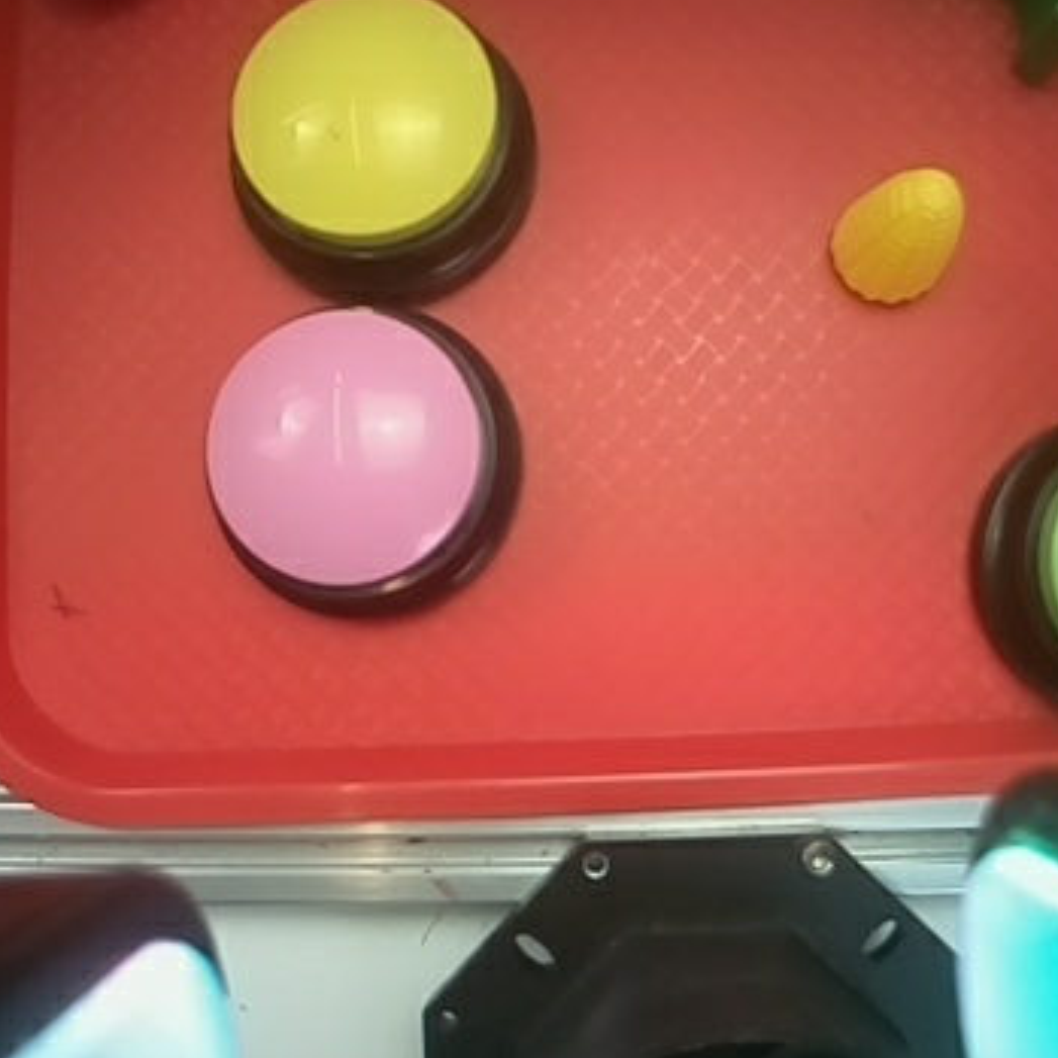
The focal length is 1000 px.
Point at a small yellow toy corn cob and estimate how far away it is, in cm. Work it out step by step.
Position in the image: (898, 234)
Edges: (847, 289), (956, 180)
Apparent size = √((956 - 847)² + (289 - 180)²) = 154 px
True size ≈ 4.1 cm
Distance = focal length · true size / apparent size = 1000 · 4.1 / 154 = 26.6 cm
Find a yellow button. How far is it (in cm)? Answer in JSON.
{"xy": [368, 119], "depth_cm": 25.5}
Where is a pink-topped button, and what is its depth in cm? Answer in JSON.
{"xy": [353, 453], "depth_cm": 25.2}
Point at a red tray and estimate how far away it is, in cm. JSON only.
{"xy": [695, 619], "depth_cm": 28.6}
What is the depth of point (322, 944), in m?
0.28
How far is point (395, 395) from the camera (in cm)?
25.2
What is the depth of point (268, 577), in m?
0.27
